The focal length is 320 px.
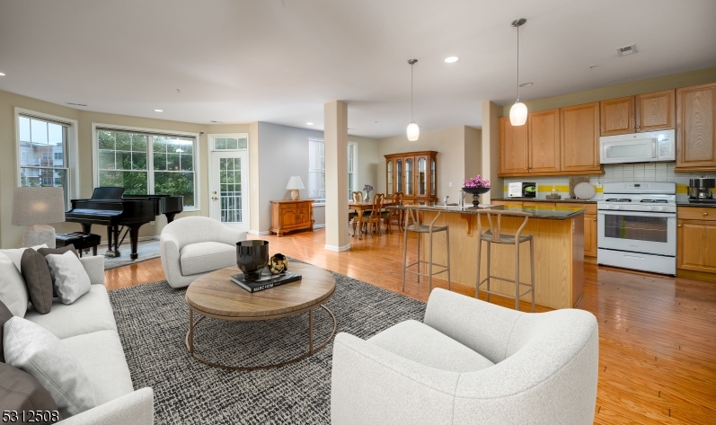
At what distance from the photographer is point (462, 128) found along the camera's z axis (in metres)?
7.90

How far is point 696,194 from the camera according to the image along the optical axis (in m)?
4.00

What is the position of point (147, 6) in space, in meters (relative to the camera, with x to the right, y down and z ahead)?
(-1.71, -1.67, 2.63)

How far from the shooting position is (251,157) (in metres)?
7.40

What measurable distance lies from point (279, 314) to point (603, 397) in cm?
183

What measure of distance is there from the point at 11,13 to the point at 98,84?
1983 mm

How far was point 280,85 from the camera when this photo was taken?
4627 mm

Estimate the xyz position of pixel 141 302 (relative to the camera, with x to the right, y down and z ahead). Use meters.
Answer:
(-2.08, 0.86, 3.11)

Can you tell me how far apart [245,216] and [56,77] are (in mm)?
4106

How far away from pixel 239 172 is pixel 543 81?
20.4 ft

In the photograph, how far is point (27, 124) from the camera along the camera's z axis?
512 centimetres

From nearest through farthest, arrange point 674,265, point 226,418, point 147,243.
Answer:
point 226,418
point 674,265
point 147,243

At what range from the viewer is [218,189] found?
7.53 meters

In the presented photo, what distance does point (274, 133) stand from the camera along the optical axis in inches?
295

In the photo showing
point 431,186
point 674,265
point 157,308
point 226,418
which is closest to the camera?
point 226,418

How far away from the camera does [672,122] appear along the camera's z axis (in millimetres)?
4081

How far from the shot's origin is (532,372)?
732mm

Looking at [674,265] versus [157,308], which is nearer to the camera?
[157,308]

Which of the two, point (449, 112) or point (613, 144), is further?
point (449, 112)

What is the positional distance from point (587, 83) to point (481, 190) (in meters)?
2.82

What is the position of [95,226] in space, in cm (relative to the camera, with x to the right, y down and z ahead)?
(-485, 27, 598)

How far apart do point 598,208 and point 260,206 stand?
620 centimetres

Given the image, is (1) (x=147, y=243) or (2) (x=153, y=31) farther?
(1) (x=147, y=243)
